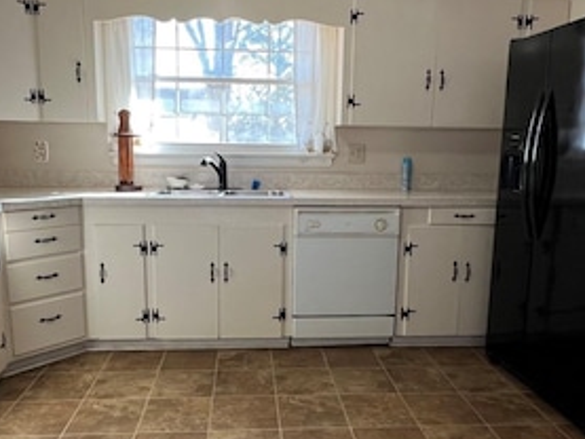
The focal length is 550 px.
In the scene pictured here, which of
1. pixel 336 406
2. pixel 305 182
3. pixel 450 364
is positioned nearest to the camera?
pixel 336 406

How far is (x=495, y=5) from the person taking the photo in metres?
3.44

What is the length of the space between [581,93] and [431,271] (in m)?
1.31

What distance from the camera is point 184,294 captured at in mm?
3189

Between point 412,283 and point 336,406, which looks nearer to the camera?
point 336,406

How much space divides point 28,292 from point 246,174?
1499 millimetres

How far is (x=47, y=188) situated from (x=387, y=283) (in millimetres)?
2180

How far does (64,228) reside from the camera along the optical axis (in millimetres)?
2990

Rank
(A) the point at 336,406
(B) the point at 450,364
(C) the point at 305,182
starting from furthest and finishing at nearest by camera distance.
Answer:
1. (C) the point at 305,182
2. (B) the point at 450,364
3. (A) the point at 336,406

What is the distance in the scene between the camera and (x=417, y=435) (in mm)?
2355

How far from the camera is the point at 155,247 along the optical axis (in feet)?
10.3

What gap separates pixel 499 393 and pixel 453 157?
1628 millimetres

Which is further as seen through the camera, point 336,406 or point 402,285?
point 402,285

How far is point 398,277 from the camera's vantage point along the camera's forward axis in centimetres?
330

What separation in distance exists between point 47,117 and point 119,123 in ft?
1.37

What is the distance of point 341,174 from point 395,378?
1423mm

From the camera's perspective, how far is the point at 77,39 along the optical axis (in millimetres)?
3293

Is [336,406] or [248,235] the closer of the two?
[336,406]

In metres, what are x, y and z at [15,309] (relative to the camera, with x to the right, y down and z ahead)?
(-1.43, 0.47, 2.82)

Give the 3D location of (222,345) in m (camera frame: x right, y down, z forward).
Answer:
(-0.42, 0.76, 3.29)

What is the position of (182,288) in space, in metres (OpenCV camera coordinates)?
(-0.64, 0.40, 3.18)

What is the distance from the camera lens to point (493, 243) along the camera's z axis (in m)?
3.24

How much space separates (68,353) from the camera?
3125 millimetres
